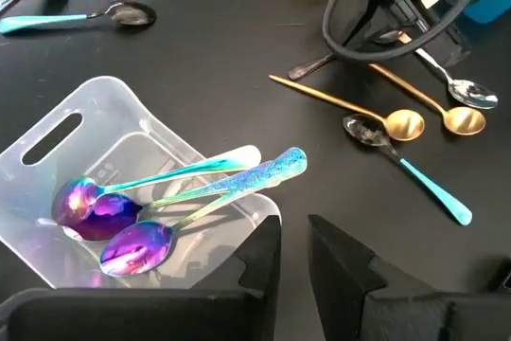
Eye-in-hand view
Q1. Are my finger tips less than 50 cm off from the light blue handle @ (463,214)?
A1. Yes

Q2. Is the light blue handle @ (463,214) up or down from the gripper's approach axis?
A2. For pointing at the light blue handle @ (463,214), the required vertical shift in the tool frame is down.

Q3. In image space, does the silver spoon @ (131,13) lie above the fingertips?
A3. Yes.

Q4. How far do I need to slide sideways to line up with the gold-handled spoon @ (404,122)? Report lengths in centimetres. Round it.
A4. For the fingers to line up with the gold-handled spoon @ (404,122), the hand should shift 14 cm to the right.

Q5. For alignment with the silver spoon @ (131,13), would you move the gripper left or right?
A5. From the hand's current position, the silver spoon @ (131,13) is to the left.

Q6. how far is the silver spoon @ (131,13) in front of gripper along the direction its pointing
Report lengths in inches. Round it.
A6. Counting only the direction the gripper points, the silver spoon @ (131,13) is ahead of the jaw tips by 12 in.

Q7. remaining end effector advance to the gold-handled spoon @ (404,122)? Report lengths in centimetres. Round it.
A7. Along where the gripper points, the separation between its tips and the gold-handled spoon @ (404,122) is 23 cm.

